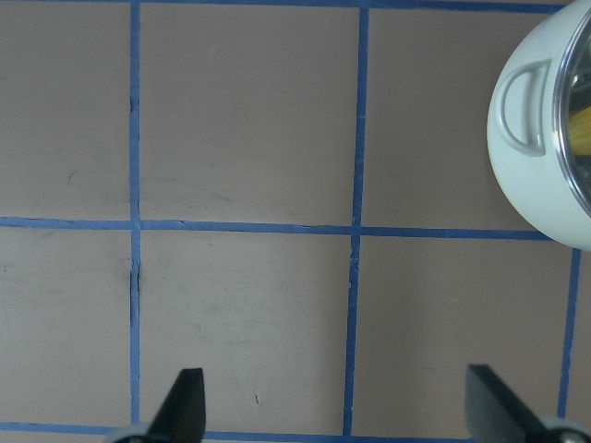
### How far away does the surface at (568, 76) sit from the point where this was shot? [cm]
approximately 31.9 centimeters

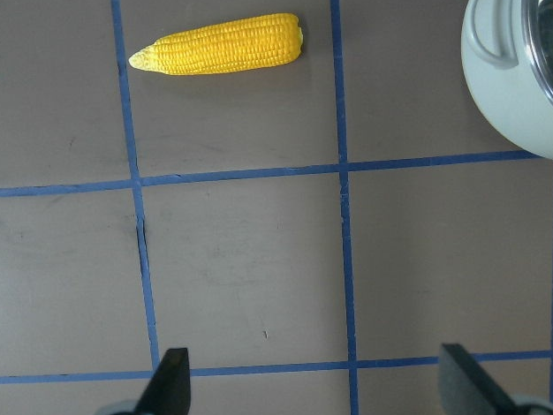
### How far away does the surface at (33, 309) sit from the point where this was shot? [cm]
approximately 50.2 centimeters

